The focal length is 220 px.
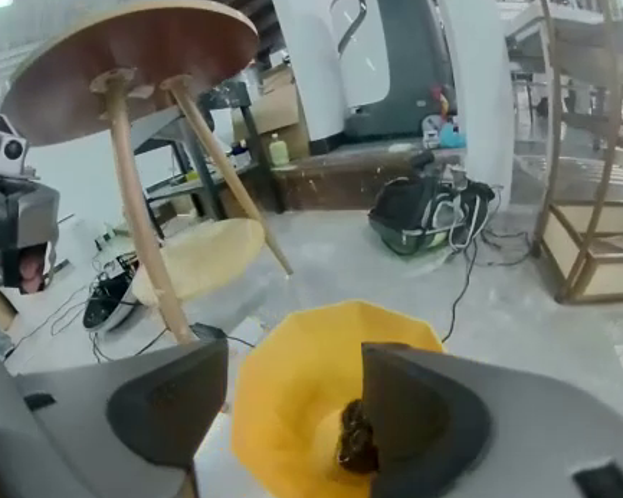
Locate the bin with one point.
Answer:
(284, 426)

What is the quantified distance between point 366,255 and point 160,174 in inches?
131.56

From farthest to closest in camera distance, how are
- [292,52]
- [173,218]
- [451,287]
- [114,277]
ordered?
[173,218] > [292,52] > [114,277] > [451,287]

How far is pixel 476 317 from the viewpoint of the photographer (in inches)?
20.12

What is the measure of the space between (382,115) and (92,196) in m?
3.291

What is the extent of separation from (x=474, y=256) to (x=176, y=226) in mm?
2197

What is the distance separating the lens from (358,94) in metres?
1.208

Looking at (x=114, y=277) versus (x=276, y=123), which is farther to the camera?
(x=276, y=123)

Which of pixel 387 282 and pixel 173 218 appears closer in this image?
pixel 387 282

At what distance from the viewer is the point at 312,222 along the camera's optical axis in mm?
1192

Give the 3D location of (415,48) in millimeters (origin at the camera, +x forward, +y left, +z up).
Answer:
(895, -610, 1109)

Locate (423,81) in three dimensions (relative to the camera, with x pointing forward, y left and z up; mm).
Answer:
(980, -656, 934)

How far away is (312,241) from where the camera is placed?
103.1cm

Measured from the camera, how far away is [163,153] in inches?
107.42

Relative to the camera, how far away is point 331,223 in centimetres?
113.2

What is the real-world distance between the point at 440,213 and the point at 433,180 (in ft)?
0.336

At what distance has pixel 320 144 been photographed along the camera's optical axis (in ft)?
4.202

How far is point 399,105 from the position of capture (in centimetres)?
112.1

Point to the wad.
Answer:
(357, 435)
